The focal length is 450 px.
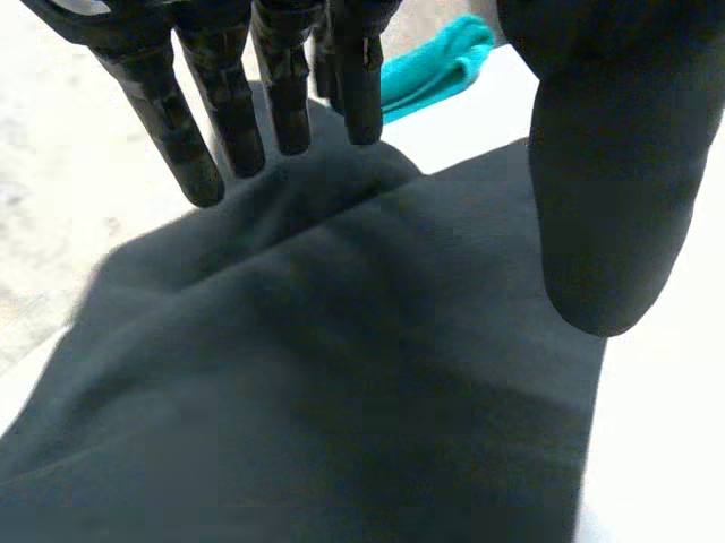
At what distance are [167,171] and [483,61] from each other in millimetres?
521

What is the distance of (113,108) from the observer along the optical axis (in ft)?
2.23

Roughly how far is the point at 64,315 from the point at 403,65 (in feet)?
1.91

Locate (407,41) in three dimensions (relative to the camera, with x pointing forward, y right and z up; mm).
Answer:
(1227, 121, 651)

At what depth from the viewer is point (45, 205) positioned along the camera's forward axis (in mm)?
614

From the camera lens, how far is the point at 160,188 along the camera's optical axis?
0.73 m

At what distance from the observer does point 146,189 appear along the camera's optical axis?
715mm

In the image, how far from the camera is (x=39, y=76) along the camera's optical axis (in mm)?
612

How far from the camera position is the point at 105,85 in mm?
673

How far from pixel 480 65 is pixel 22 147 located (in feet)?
2.02

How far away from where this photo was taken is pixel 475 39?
0.56 meters

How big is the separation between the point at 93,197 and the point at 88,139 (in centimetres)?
8.6

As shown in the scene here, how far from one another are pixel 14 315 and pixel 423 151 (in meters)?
0.57

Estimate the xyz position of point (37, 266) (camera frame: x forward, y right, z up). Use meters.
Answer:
(0.607, -0.448, 0.012)

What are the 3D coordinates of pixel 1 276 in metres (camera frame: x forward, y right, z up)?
(0.578, -0.475, -0.002)

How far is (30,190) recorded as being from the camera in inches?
23.70

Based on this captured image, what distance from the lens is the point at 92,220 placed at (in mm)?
657
